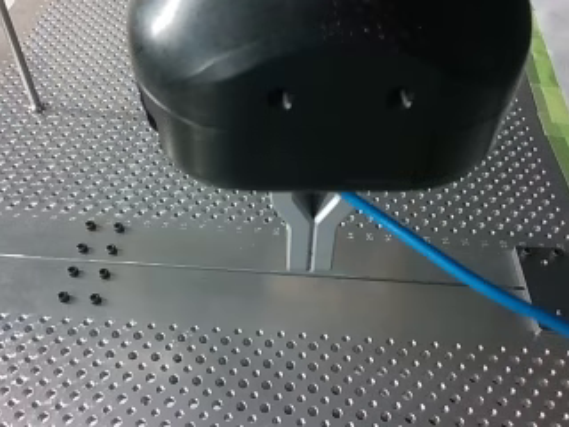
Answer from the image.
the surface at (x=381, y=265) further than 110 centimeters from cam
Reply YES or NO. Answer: NO.
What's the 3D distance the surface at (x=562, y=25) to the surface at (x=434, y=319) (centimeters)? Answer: Roughly 63.5 centimeters.
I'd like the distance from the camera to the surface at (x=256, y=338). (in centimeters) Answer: Roughly 48.9 centimeters.
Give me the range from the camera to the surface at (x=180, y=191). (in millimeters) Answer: Roughly 611 millimeters.
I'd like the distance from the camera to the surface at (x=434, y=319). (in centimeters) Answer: Roughly 51.2 centimeters.
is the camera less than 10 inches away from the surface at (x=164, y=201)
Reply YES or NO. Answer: NO.
